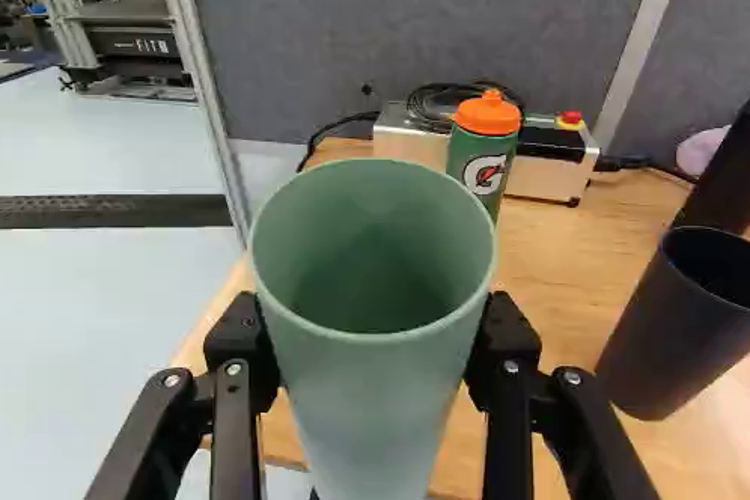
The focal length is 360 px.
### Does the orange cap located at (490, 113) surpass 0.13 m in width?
nope

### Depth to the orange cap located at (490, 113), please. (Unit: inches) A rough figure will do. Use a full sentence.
The orange cap located at (490, 113) appears at a camera distance of 15 in.

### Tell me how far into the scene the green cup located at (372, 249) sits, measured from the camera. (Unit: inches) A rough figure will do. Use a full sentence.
From the lens, the green cup located at (372, 249) is about 6 in away.

